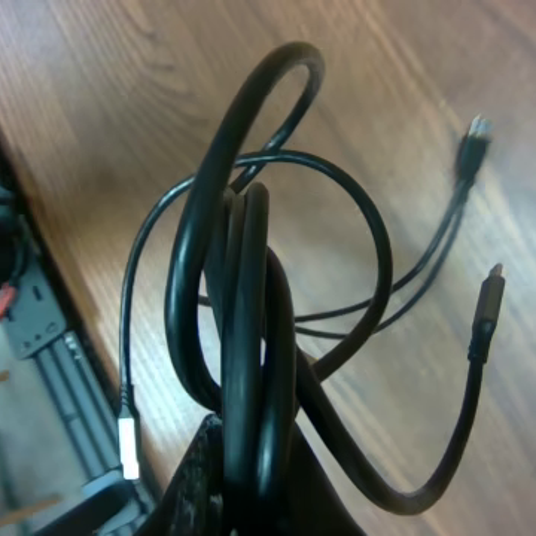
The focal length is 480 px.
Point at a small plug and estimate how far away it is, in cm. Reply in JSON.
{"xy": [474, 143], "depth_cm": 34.4}
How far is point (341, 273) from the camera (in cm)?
37.7
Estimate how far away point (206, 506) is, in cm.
6.1
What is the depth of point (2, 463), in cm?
161.3
